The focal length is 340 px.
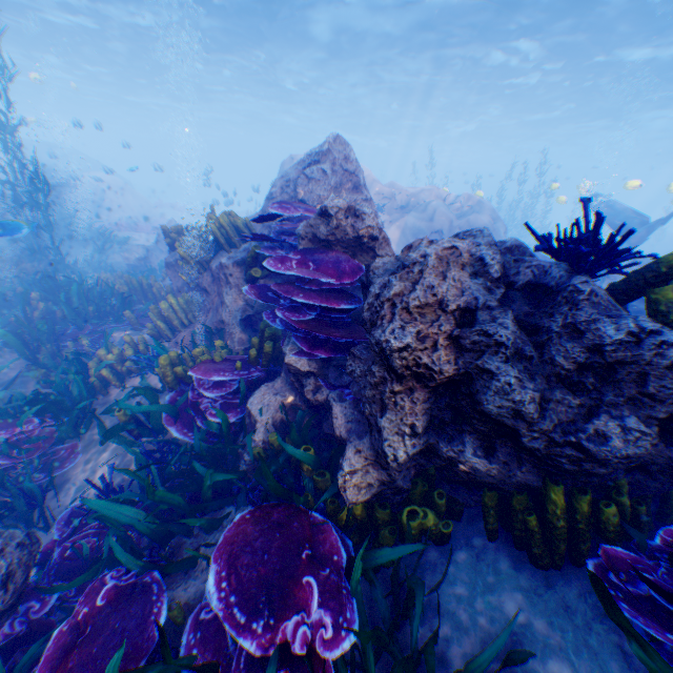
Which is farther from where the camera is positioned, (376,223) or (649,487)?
(376,223)

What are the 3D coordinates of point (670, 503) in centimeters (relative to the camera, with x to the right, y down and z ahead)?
(254, 127, 256)

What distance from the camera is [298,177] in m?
7.00

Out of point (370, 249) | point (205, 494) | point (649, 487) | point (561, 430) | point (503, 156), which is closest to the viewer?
point (561, 430)

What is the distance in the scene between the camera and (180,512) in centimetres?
352

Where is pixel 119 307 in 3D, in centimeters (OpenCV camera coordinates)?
(-542, -72, 840)

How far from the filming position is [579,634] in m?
2.15

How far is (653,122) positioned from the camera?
3334cm

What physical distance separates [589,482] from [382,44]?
89.4 ft

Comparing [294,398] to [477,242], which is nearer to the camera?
[477,242]

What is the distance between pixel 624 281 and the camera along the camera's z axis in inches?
102

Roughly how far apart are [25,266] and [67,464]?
10972mm

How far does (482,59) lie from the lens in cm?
2230

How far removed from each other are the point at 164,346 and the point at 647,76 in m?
34.5

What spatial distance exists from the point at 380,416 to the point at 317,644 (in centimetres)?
141

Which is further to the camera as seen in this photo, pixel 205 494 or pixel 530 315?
pixel 205 494

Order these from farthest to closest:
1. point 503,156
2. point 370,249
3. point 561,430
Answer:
1. point 503,156
2. point 370,249
3. point 561,430

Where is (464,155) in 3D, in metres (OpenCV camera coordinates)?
(24.05, -34.15, 63.34)

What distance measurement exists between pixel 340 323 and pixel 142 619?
2749 mm

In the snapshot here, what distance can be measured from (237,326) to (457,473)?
3975 millimetres

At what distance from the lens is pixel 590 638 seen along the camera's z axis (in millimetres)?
2119

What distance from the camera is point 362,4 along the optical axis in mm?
17125

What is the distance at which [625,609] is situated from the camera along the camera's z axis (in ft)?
5.76
